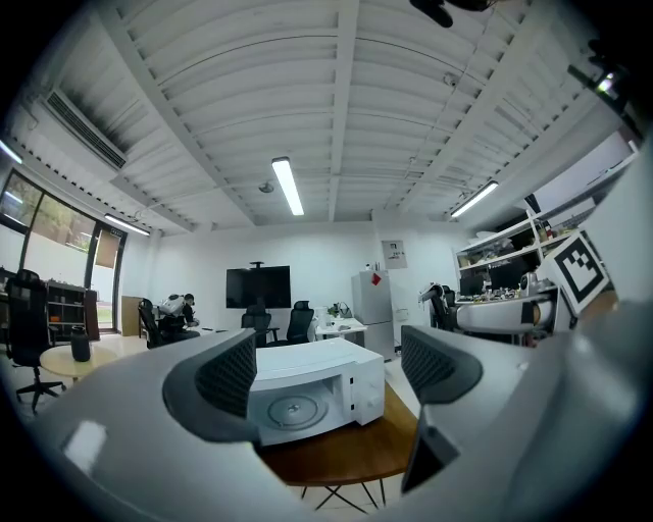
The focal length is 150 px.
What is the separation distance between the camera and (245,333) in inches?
2.84

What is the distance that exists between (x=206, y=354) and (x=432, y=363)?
9.7 cm

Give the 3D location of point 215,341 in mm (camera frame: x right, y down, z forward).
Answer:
(-52, 39, 57)

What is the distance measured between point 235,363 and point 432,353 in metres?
0.091

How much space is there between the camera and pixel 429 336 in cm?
6.2

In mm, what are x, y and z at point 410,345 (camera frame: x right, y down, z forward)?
(45, 49, 72)

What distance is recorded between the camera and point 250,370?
68 mm

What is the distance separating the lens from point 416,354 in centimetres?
6.6

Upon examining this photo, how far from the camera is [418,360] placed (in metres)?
0.064

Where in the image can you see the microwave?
(327,383)

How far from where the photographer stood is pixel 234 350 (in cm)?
5.8

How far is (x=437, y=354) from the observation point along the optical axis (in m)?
0.052

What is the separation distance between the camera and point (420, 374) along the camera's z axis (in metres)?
0.060
